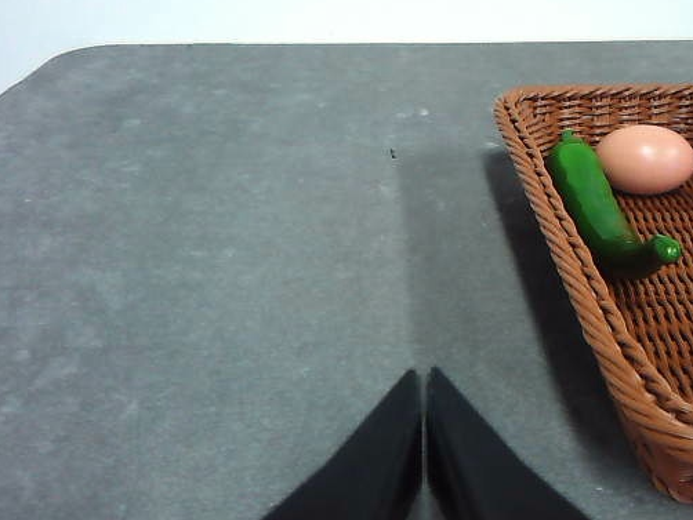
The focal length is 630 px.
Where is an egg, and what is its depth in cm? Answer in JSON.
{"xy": [649, 159], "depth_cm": 38.0}
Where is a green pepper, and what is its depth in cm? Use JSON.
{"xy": [621, 254], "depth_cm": 30.1}
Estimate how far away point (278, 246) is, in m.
0.372
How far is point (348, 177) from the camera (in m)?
0.445
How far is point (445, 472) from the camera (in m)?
0.094
